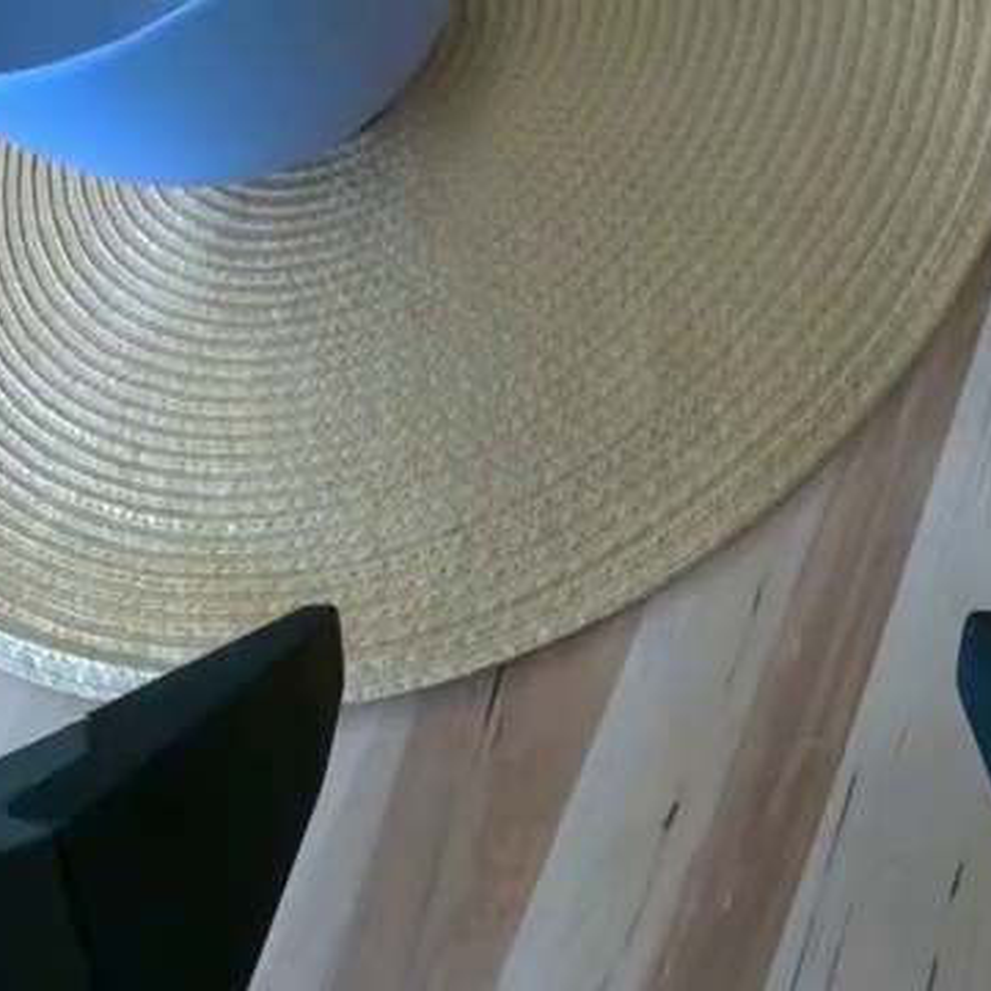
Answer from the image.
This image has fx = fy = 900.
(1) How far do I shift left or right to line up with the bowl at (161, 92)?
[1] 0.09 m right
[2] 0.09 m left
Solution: [2] 0.09 m left
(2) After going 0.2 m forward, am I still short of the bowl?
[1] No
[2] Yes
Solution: [1] No
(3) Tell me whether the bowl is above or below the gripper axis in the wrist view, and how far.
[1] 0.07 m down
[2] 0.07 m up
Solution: [2] 0.07 m up
